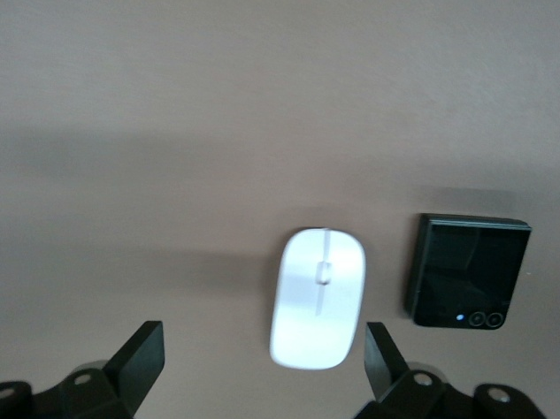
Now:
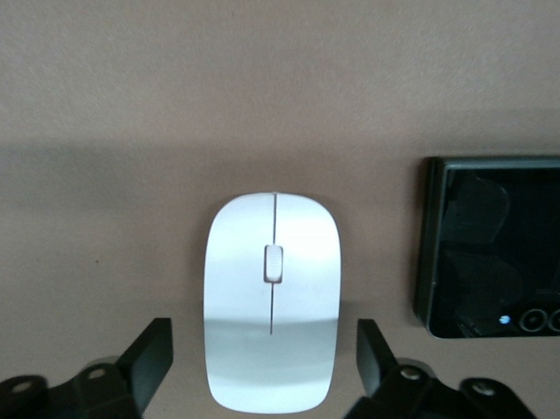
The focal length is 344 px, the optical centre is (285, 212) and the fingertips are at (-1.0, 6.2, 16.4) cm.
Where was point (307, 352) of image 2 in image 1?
[336, 329]
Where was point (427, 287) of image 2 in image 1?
[413, 294]
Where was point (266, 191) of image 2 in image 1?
[321, 227]
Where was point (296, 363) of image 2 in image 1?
[329, 336]
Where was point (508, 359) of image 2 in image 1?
[461, 343]
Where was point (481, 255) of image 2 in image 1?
[448, 277]
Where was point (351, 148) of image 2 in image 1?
[374, 205]
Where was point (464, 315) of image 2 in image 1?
[435, 313]
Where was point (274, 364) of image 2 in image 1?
[315, 335]
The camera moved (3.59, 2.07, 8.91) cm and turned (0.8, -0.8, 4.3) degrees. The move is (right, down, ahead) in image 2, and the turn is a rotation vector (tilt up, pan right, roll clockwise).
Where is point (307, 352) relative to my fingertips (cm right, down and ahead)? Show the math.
Same point in image 1: (336, 329)
Lens distortion: small
Without the rotation = (336, 329) rotated by (-0.8, 0.8, -4.3) degrees = (350, 330)
Parallax in x = 350 - 307 = 43 px
Pixels from centre = 350 - 285 = 65 px
Depth = (focal length * move right - pixels from centre * move ahead) / parallax = (344 * 3.59 - 65 * 8.91) / 43 = (1234.96 - 579.15) / 43 = 655.81 / 43 = 15.3 cm
Right of the camera = (x - centre x) * depth / focal length = (307 - 285) * 15.3 / 344 = 1.0 cm
Down from the camera = (y - centre y) * depth / focal length = (352 - 212) * 15.3 / 344 = 6.2 cm
From the fingertips = (right, down, depth) - fingertips = (1.0, 6.2, 15.3) - (-1.0, 6.2, 16.4) = (2.0, 0.0, -1.1) cm
Would the fingertips close on that exact spot? yes
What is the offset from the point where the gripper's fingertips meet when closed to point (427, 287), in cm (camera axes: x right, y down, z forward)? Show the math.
Same point in image 1: (413, 294)
Lens distortion: small
Without the rotation = (413, 294) rotated by (-0.8, 0.8, -4.3) degrees = (425, 289)
Parallax in x = 425 - 427 = -2 px, too small to triangulate
Depth by eye ~ 15.2 cm
Right of the camera = (x - centre x) * depth / focal length = (427 - 285) * 15.2 / 344 = 6.3 cm
Down from the camera = (y - centre y) * depth / focal length = (287 - 212) * 15.2 / 344 = 3.3 cm
From the fingertips = (right, down, depth) - fingertips = (6.3, 3.3, 15.2) - (-1.0, 6.2, 16.4) = (7.3, -2.9, -1.2) cm
Would the fingertips close on that exact spot? no
